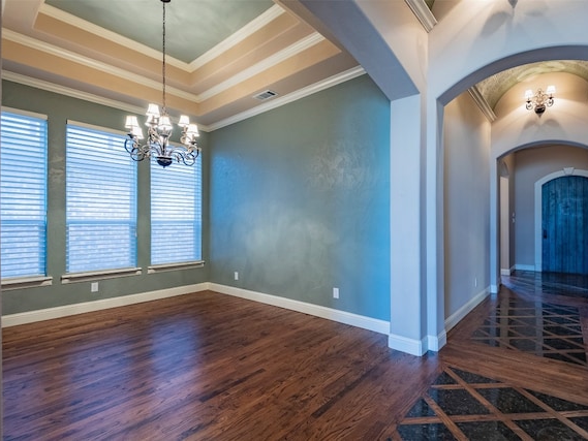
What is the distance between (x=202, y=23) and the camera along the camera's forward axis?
143 inches

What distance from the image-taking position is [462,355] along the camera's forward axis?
2827 millimetres

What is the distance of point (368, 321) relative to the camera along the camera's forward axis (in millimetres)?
3524

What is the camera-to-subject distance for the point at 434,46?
9.75 ft

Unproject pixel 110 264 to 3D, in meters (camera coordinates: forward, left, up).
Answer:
(4.56, 2.69, -0.65)

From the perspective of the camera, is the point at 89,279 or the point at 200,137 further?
the point at 200,137

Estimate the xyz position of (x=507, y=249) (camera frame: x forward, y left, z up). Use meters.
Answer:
(6.86, -4.91, -0.66)

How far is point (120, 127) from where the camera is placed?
15.3 feet

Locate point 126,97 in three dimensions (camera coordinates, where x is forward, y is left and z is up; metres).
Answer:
(4.46, 2.40, 1.77)

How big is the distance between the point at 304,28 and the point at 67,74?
2973 mm

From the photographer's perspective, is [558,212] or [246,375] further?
[558,212]

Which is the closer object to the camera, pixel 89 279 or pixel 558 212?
pixel 89 279

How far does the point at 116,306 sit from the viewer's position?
458 cm

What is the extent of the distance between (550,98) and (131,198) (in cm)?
671

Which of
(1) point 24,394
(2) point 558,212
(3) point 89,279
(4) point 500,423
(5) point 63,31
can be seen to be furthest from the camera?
(2) point 558,212

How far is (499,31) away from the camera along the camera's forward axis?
8.43 ft

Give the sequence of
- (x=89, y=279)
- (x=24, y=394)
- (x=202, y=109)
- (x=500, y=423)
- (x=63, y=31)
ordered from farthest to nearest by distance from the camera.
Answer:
(x=202, y=109)
(x=89, y=279)
(x=63, y=31)
(x=24, y=394)
(x=500, y=423)

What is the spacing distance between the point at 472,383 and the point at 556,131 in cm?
457

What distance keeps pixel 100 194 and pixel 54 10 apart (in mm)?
2205

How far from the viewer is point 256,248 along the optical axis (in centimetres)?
489

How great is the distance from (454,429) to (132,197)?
4835mm

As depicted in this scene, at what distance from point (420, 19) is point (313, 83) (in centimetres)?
147

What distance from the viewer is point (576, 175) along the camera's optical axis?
275 inches
